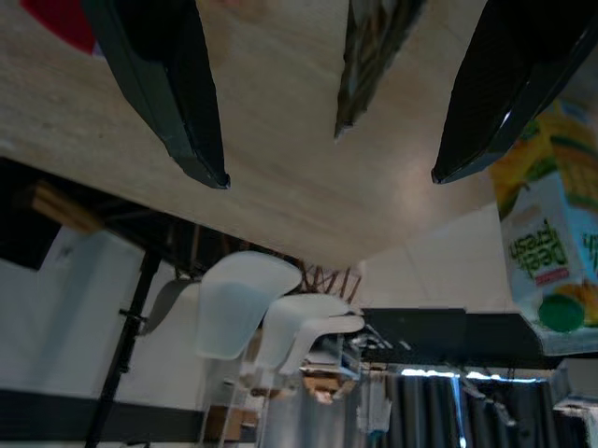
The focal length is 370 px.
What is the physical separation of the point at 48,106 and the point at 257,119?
275mm

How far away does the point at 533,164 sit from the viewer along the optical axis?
32.9 cm

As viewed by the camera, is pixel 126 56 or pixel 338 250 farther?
pixel 338 250

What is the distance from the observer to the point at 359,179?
0.510 m

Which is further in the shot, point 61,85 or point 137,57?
point 61,85

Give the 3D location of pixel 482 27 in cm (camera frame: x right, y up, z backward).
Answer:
(4.2, 4.7, -8.6)

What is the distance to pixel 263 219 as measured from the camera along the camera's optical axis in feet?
2.192

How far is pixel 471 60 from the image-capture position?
91mm

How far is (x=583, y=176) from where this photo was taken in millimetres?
309

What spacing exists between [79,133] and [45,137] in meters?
0.067

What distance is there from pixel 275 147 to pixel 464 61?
0.384 meters

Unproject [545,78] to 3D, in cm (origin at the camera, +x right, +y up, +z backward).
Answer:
(4.4, 2.7, -6.6)

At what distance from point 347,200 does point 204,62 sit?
1.606 ft

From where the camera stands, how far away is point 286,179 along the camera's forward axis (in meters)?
0.536

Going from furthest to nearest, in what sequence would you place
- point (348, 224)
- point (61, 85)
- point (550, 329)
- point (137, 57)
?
point (348, 224), point (61, 85), point (550, 329), point (137, 57)

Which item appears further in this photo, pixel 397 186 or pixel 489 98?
pixel 397 186

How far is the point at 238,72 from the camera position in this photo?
0.367 metres

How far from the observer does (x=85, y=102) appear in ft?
1.469

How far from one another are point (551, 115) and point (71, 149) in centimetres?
61.1

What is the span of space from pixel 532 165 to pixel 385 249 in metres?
0.395

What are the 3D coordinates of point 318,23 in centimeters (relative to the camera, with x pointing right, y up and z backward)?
(1.5, 17.2, -30.8)

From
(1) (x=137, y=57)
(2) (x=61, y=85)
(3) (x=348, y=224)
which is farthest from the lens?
(3) (x=348, y=224)

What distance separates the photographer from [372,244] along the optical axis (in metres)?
0.697
